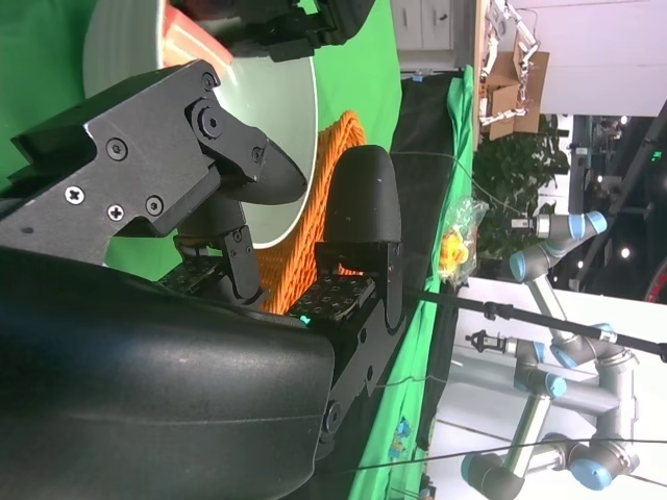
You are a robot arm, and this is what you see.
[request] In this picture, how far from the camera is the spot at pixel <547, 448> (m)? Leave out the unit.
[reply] 1.403
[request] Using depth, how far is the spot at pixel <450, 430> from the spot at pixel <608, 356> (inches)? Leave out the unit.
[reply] 26.5
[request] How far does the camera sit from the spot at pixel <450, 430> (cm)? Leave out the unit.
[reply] 168.5
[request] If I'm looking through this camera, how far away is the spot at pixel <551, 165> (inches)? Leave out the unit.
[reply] 150.7
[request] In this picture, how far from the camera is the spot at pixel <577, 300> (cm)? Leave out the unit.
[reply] 184.1
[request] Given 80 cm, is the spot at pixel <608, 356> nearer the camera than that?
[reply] no
